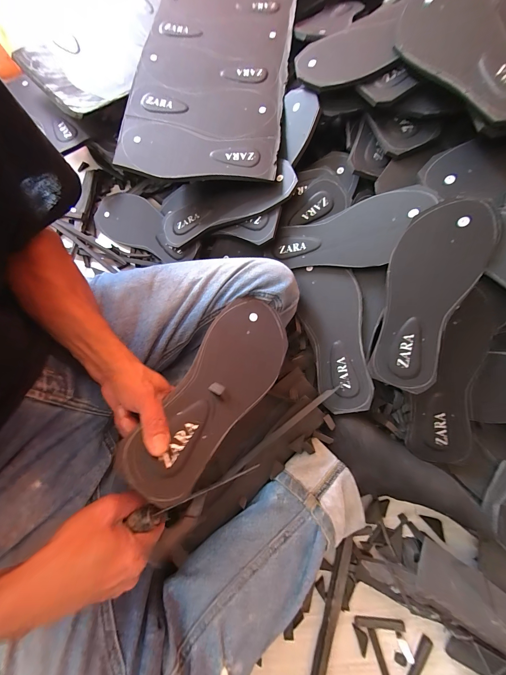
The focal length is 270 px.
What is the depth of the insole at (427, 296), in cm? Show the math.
Opposite edges: (470, 199), (384, 383)
Physical size ~ 27.0 cm
Size in pixels = sqrt((470 - 384)**2 + (383 - 199)**2) = 203 px
Distance = focal length * physical size / size in pixels = 270 * 27.0 / 203 = 35.9 cm
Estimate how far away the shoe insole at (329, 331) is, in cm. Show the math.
Opposite edges: (323, 267), (343, 413)
Physical size ~ 23.0 cm
Size in pixels = sqrt((343 - 323)**2 + (413 - 267)**2) = 147 px
Distance = focal length * physical size / size in pixels = 270 * 23.0 / 147 = 42.2 cm
